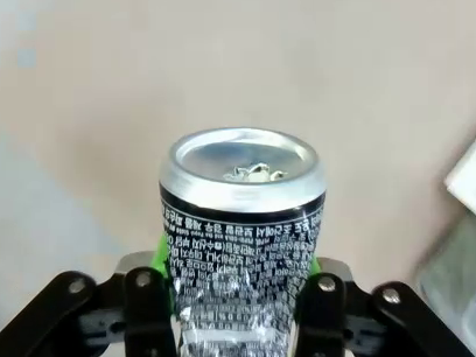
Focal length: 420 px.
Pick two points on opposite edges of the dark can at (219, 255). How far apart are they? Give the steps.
True size: about 4.0 cm
Edges: (167, 255), (314, 255)
Size in the image = 314 - 167 = 147 px
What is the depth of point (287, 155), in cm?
12.0
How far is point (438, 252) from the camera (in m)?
0.344
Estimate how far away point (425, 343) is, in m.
0.082
